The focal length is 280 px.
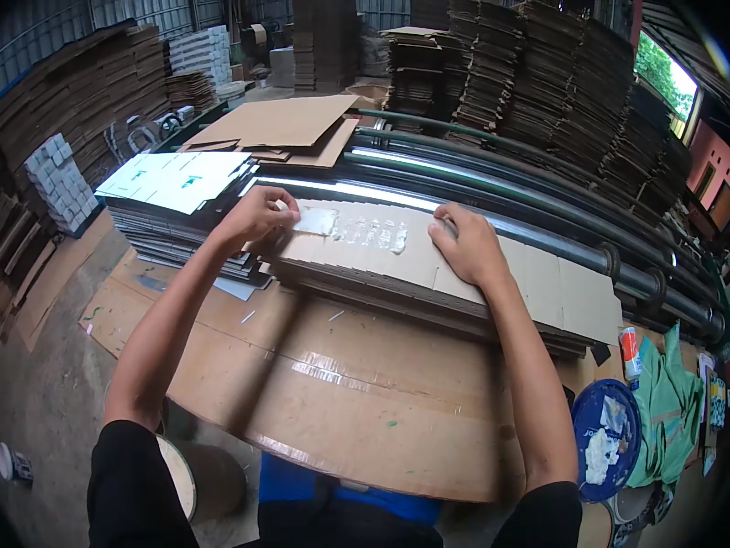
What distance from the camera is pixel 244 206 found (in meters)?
0.363

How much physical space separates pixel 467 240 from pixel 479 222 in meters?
0.034

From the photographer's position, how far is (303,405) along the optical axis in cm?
45.0

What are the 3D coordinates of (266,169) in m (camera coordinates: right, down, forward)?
(-0.260, -0.281, 0.683)

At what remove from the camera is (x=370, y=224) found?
1.446ft

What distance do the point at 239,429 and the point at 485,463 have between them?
1.481 ft

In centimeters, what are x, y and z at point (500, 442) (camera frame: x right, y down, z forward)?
(25.9, 31.0, 41.0)

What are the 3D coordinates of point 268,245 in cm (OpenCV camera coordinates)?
(-16.0, -4.9, 44.6)

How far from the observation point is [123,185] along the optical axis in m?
0.453

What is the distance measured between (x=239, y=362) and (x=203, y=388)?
94 millimetres

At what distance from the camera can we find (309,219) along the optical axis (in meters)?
0.448

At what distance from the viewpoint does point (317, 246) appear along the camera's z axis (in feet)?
1.391

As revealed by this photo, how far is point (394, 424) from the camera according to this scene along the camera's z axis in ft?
1.425

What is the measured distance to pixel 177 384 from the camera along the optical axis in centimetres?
44.9

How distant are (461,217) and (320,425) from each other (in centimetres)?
40.6

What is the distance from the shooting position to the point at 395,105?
1.110 metres
